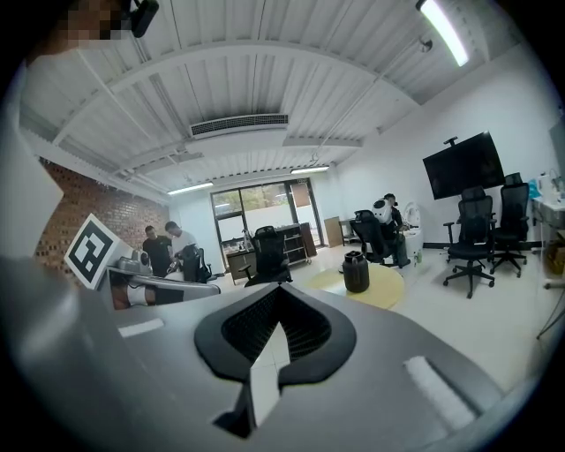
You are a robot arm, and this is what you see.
### Please report the distance between the lens and the teapot at <355, 273>. In feet, please. No need to be exact. Write numbers in words.
Two feet.

### Where along the depth axis is point <239, 216>, counting from the camera in feet? No need to be exact. Write numbers in words.
Fourteen feet.

### For this image, determine the depth of point <340, 183>. In feet, please. No need to be exact. Write numbers in words.
Fourteen feet.

### I need to know if point <225, 142> is closer than 4 feet to the camera.
No.

### Which is nearer to the camera, would you say: point <316, 173> or point <201, 146>?
Point <201, 146>.

### Which one's further back, point <378, 227> or point <227, 289>?
Point <227, 289>.

### Report the point-to-point distance between the teapot at <355, 273> and point <227, 289>. In feet, please. No need to be exact. Write numbers in words.
Nine feet.

### Distance from point <225, 142> to point <316, 173> in feet? No need to be exact. Write numbers in words.
Twelve feet.

